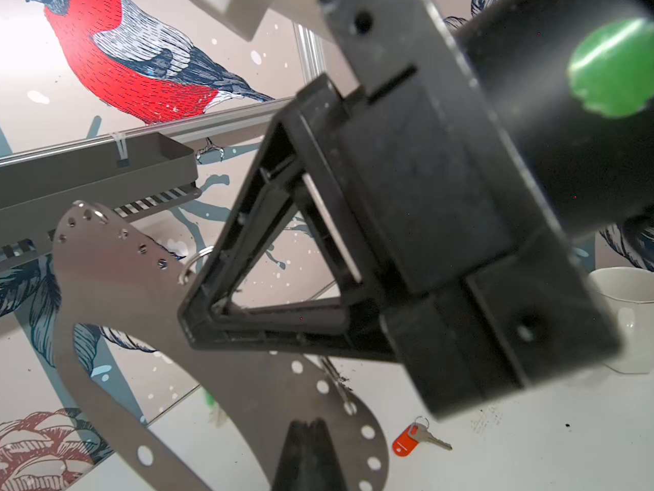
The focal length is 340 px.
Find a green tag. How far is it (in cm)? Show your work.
Pixel: (625, 60)
Edge pixels: (611, 23), (635, 112)
Size in pixels = sqrt((635 - 611)**2 + (112 - 23)**2) = 92 px
Physical size ~ 1.6 cm
Distance = focal length * physical size / size in pixels = 340 * 1.6 / 92 = 5.9 cm
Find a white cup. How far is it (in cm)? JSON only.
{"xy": [652, 305], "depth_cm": 40.0}
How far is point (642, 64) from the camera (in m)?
0.062
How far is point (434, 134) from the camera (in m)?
0.068
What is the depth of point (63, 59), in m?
0.501
